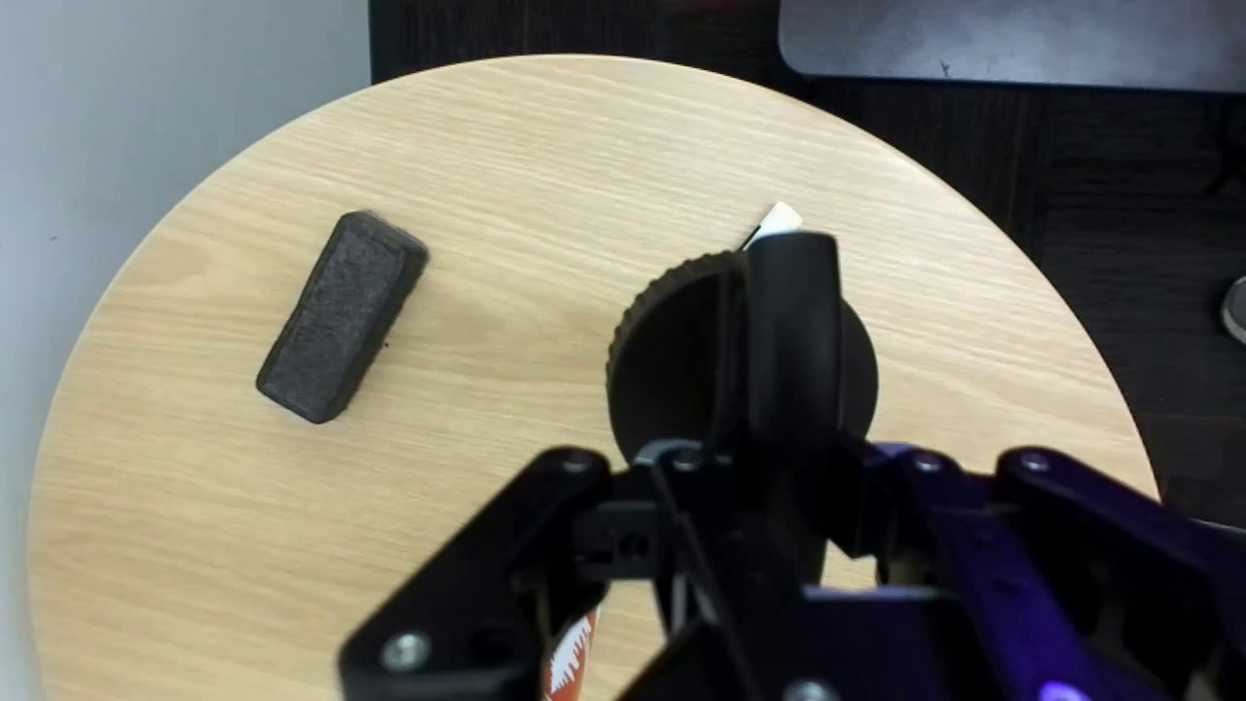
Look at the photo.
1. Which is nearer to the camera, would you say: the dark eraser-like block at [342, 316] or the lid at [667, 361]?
the lid
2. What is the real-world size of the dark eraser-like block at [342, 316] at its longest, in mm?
129 mm
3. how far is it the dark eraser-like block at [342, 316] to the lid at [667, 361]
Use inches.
11.6 in
